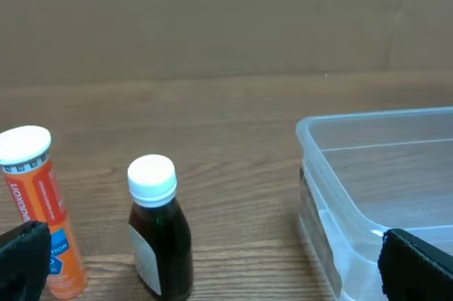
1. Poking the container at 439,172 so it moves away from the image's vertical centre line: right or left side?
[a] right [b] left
b
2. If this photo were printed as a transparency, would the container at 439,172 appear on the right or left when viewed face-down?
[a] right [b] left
b
